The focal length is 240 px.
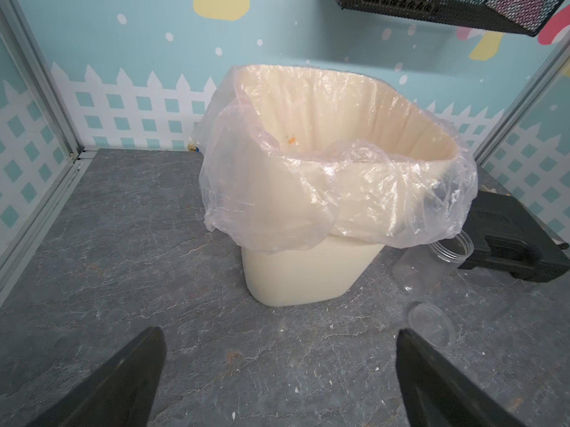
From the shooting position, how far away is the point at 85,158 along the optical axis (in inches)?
21.26

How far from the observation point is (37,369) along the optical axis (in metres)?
0.276

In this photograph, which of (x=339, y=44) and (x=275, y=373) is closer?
(x=275, y=373)

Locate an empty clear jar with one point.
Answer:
[428,264]

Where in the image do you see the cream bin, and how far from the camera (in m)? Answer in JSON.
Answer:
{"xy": [302, 273], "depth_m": 0.291}

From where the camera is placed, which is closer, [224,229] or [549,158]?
[224,229]

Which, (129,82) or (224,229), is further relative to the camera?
(129,82)

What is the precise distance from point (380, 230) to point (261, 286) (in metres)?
0.185

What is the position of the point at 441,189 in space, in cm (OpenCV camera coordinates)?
(13.0, -1.9, 20.3)

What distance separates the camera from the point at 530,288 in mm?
486

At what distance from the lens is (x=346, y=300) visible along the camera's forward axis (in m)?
0.402

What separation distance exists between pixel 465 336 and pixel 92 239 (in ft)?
2.065

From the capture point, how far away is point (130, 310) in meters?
0.333

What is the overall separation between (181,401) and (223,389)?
0.048 metres

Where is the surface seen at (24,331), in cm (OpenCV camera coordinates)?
(-33.1, 14.0, 29.7)

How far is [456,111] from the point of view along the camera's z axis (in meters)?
0.708

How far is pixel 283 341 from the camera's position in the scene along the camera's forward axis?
343 millimetres

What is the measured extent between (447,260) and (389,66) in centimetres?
46.6

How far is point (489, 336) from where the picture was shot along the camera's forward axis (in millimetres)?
403
